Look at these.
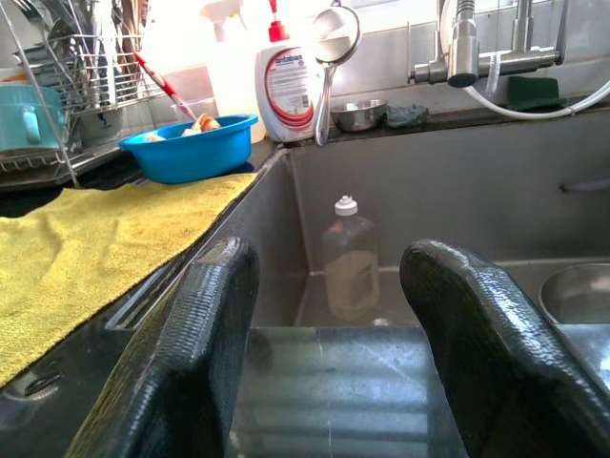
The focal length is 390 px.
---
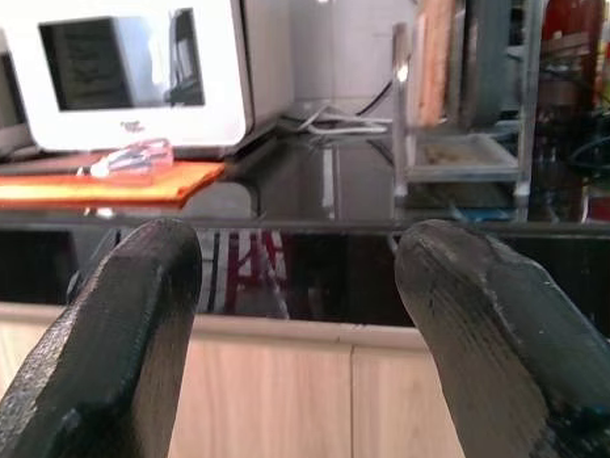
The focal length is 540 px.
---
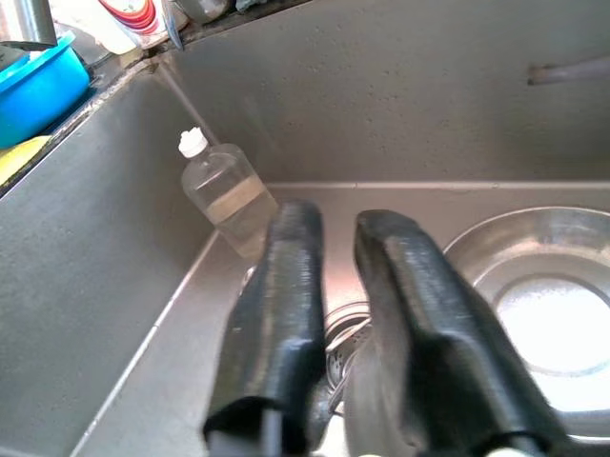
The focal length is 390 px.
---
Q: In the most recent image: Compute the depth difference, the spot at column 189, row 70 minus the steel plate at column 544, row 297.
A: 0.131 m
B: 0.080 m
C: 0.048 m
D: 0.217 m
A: A: 0.131 m
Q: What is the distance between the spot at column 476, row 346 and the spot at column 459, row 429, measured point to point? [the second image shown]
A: 0.017 m
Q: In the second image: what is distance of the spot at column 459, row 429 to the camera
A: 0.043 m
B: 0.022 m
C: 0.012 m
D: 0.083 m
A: D: 0.083 m
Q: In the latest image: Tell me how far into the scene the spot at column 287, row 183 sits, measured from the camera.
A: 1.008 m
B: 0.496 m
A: B: 0.496 m
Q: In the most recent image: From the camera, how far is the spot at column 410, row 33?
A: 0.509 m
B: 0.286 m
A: B: 0.286 m
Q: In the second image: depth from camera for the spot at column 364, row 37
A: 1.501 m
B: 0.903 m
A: B: 0.903 m
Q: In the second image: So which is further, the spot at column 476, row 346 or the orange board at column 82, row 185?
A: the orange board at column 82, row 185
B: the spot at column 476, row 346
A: A: the orange board at column 82, row 185
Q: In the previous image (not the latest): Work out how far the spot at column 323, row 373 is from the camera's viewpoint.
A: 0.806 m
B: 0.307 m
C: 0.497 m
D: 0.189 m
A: C: 0.497 m
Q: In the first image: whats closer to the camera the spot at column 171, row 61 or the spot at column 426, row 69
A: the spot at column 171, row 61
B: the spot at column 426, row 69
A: B: the spot at column 426, row 69
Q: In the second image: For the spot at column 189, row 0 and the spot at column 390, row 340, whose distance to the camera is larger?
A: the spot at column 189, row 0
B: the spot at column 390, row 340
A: A: the spot at column 189, row 0
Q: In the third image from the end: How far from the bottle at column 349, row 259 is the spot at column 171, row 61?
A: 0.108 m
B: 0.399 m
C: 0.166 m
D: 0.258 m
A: B: 0.399 m
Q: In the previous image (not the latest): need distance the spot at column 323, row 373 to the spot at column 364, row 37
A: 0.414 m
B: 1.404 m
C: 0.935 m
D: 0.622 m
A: D: 0.622 m
